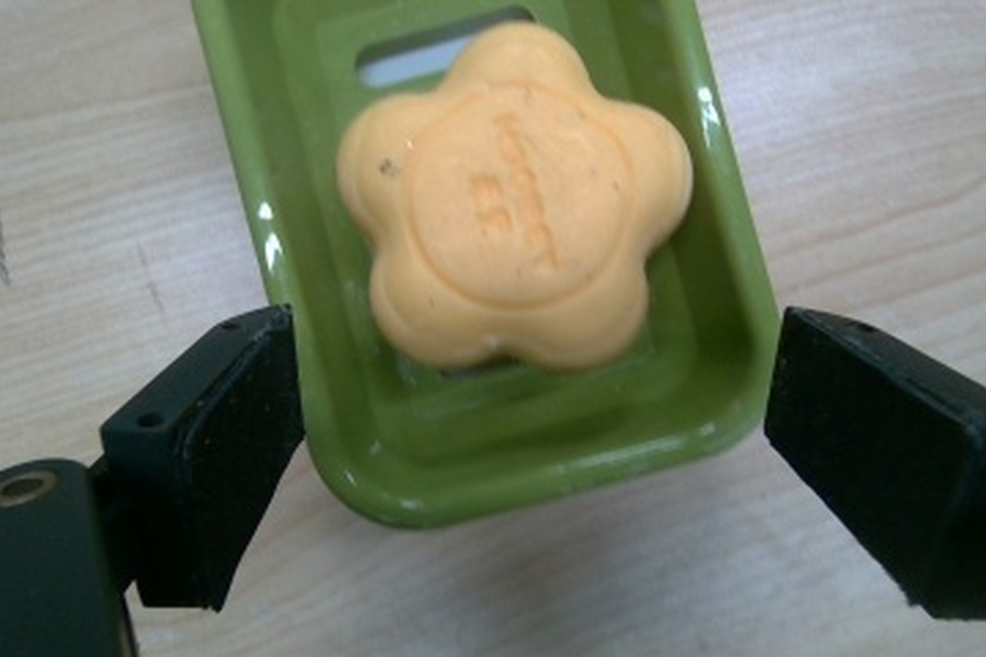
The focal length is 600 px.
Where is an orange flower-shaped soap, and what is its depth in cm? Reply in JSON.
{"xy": [516, 179], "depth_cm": 8.4}
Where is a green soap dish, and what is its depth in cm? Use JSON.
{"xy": [442, 447], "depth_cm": 12.4}
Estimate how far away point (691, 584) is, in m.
0.14
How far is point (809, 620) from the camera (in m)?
0.14
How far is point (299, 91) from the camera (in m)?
0.13
